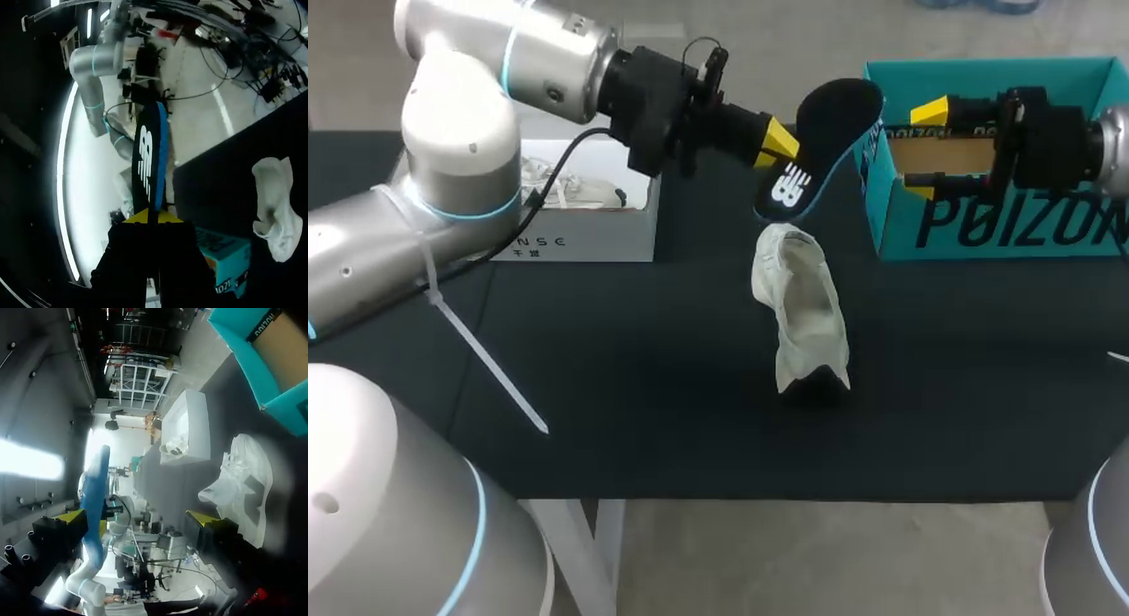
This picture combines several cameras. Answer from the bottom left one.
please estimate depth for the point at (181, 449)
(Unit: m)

0.614

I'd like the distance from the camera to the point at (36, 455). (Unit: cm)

223.3

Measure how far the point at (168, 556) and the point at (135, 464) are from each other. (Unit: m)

2.093

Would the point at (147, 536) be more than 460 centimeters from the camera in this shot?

No.

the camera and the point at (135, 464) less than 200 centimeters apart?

No.

